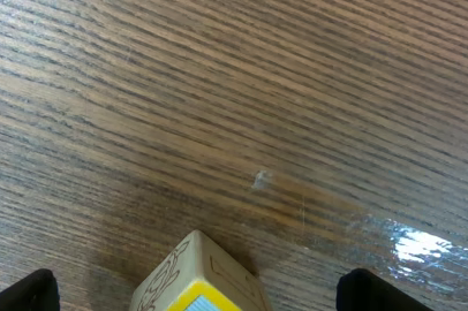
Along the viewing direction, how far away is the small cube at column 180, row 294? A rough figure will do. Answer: 0.08 m
